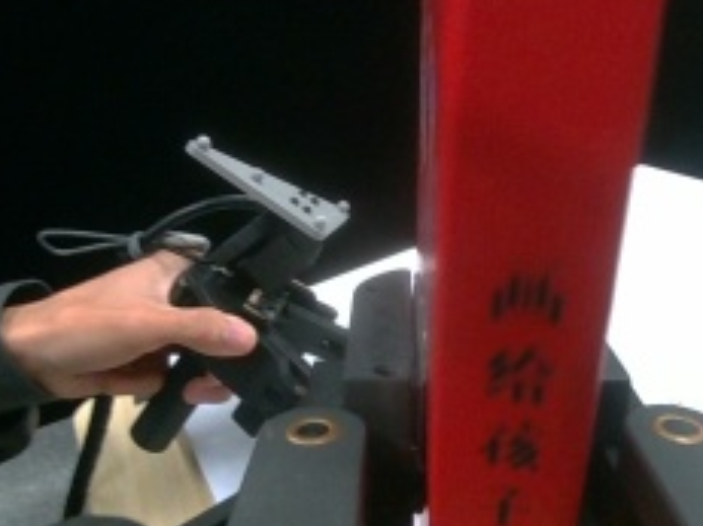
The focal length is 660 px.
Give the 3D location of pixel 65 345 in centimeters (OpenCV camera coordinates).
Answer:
(-13.3, 3.9, 31.6)

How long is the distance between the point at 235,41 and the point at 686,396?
97.7 centimetres

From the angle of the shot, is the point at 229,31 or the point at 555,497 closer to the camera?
the point at 555,497

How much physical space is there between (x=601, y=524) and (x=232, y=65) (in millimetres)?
1146

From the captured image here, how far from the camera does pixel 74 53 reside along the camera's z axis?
1.021 m

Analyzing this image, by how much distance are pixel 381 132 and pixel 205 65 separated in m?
0.360

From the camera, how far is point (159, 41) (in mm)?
1073

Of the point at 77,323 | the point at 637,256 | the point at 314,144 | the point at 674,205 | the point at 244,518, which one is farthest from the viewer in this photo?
the point at 314,144

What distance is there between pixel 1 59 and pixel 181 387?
83.3cm

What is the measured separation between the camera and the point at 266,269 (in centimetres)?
32.3

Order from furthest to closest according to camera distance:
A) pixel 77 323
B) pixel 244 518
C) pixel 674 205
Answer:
pixel 674 205 → pixel 77 323 → pixel 244 518

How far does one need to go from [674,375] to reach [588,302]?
351 mm

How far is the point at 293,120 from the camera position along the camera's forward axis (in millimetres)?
1213

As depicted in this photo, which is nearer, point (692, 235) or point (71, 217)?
point (692, 235)

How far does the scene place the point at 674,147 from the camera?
4.797ft

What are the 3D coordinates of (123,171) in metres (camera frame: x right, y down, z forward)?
(-0.367, -0.147, 1.100)

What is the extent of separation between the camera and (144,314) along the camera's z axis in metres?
0.310

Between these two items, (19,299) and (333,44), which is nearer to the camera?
(19,299)

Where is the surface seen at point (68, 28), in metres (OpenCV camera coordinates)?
(-0.415, -0.345, 1.008)

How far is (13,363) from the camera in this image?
12.33 inches

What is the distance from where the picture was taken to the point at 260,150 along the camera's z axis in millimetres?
1201

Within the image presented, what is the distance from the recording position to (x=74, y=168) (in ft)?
3.486

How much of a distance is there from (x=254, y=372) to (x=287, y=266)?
2.08 inches
